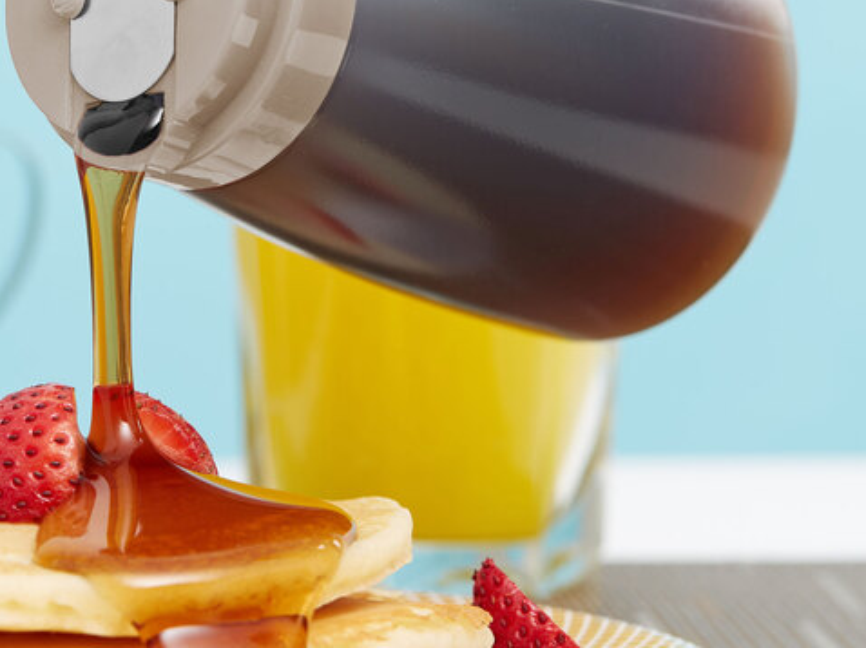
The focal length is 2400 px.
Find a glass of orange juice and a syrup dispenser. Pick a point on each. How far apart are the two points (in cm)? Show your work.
Glass of orange juice: at (426, 417), depth ≈ 56.0 cm
Syrup dispenser: at (394, 28), depth ≈ 38.4 cm
Gap across the image ≈ 8.6 cm
Depth gap = 56.0 - 38.4 = 17.6 cm
Distance = sqrt(gap across the image^2 + depth gap^2) = sqrt(8.6^2 + 17.6^2) = 19.6 cm
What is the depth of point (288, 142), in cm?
38.0
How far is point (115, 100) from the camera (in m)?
0.37
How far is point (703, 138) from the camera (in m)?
0.42
